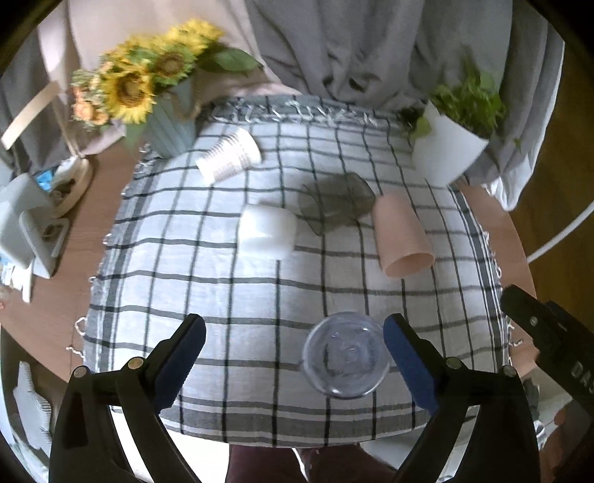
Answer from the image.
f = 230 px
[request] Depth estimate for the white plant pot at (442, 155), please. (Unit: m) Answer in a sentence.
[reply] In camera coordinates, the white plant pot at (442, 155) has a depth of 0.330 metres.
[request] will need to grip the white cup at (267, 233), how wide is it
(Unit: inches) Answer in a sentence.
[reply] The real-world width of the white cup at (267, 233) is close to 2.6 inches.
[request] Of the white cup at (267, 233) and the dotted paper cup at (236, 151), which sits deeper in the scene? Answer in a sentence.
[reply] Comparing the dotted paper cup at (236, 151) and the white cup at (267, 233), the more distant object is the dotted paper cup.
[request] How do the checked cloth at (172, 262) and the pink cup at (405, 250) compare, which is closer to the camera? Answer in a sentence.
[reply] Measured from the camera, the closer of the checked cloth at (172, 262) and the pink cup at (405, 250) is the pink cup.
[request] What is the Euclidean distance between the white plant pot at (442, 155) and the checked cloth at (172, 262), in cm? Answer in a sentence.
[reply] Measured point to point, the white plant pot at (442, 155) and the checked cloth at (172, 262) are 49.1 centimetres apart.
